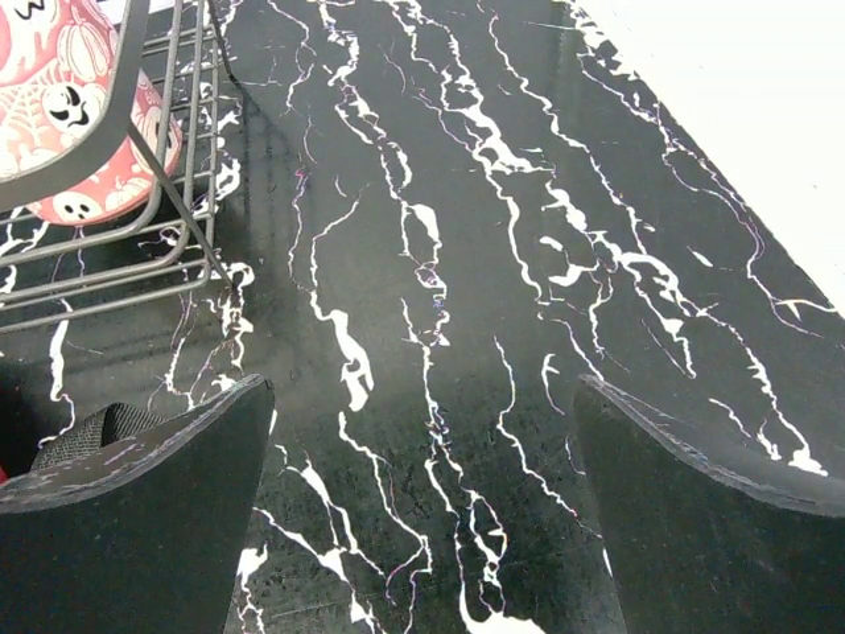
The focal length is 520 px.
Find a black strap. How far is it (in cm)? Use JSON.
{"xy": [119, 422], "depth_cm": 21.6}
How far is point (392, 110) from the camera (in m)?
0.313
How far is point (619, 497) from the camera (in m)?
0.112
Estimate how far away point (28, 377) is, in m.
0.253
